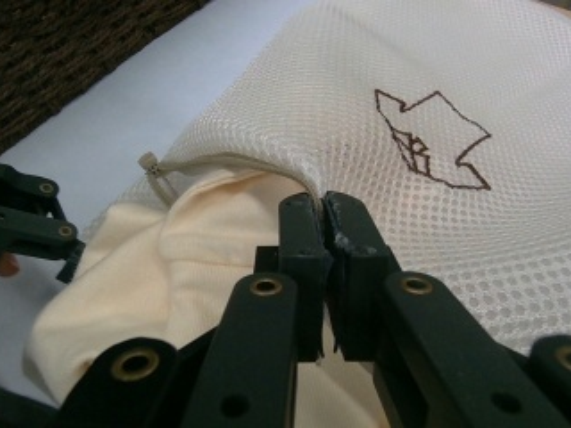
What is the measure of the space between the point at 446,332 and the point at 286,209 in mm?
56

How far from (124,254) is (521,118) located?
239 millimetres

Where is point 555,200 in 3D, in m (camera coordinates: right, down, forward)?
(0.142, -0.007, 0.198)

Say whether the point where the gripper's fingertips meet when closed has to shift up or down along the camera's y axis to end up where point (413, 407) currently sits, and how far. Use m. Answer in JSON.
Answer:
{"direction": "down", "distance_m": 0.026}

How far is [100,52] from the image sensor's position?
0.296m

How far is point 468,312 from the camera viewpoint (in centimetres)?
6.5

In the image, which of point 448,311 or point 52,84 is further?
point 52,84

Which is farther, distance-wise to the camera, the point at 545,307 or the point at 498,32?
the point at 498,32

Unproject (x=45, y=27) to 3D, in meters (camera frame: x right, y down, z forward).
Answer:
(-0.159, -0.124, 0.260)

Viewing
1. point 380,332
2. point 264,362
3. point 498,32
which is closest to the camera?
point 264,362

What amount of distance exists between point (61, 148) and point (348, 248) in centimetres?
26.7

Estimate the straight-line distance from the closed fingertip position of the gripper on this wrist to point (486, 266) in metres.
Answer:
0.092

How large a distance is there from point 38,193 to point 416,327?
169mm

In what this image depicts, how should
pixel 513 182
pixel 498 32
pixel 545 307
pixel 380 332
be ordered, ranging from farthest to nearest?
pixel 498 32 → pixel 513 182 → pixel 545 307 → pixel 380 332

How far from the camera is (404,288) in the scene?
73mm

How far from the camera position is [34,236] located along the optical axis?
156 mm

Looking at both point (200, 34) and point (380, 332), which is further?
point (200, 34)

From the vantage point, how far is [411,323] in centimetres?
6.3

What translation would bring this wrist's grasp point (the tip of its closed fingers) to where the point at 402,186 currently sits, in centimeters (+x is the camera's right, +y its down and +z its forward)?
(4.7, -2.0, 8.0)

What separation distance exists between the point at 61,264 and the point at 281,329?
216 millimetres

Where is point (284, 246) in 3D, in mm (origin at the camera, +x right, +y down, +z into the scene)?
(0, 7, 84)

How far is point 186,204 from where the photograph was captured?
0.168 metres

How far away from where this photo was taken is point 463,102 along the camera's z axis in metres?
0.239

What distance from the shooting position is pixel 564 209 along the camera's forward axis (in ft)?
0.628

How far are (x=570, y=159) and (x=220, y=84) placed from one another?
0.236 metres

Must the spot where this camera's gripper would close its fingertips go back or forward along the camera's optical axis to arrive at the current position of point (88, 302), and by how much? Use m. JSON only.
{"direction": "forward", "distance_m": 0.031}

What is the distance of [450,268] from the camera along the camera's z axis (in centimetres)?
16.4
